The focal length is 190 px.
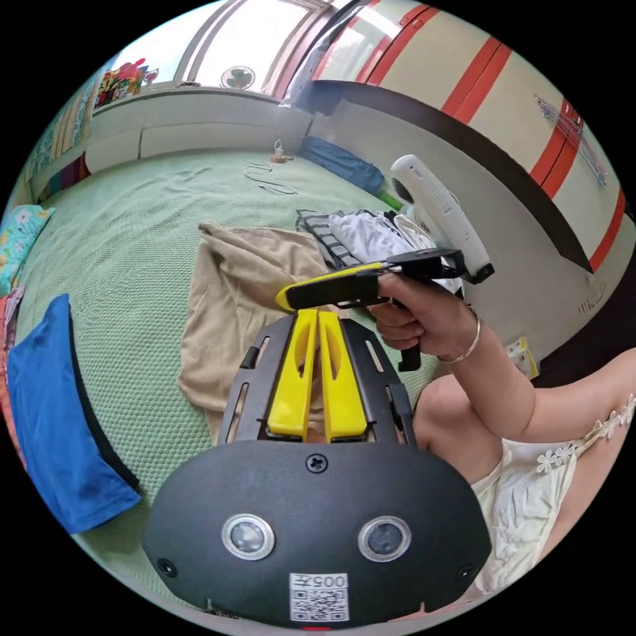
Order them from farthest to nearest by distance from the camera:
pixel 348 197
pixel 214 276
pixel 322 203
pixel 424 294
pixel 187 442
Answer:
pixel 348 197 → pixel 322 203 → pixel 214 276 → pixel 187 442 → pixel 424 294

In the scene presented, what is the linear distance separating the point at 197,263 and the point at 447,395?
0.550 meters

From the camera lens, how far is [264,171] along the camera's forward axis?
77.8 cm

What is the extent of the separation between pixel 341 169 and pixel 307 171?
43.0 cm

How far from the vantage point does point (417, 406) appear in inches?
13.76

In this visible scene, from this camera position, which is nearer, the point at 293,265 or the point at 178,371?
the point at 178,371

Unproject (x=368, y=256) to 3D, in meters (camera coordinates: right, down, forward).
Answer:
(0.119, -0.164, 0.438)

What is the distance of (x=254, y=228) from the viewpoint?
1.294 feet

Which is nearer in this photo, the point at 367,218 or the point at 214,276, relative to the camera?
the point at 214,276

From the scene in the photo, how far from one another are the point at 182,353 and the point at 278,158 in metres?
1.370

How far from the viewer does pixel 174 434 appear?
16.7 cm

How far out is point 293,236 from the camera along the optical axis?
425 millimetres

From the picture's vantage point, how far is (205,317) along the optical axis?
0.261 meters

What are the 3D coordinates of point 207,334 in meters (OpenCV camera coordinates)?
(-0.169, 0.018, 0.249)

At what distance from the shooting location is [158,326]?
221 mm

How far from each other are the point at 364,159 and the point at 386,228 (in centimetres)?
129.3

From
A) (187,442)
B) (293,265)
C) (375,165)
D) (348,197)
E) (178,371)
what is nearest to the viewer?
(187,442)

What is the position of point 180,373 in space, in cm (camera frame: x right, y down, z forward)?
(-18.8, 6.9, 20.3)

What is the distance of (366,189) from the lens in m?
1.251

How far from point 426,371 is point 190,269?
569 millimetres

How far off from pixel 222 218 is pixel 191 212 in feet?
0.321

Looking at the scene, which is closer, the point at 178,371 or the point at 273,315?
the point at 178,371

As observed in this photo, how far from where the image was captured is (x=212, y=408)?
204mm
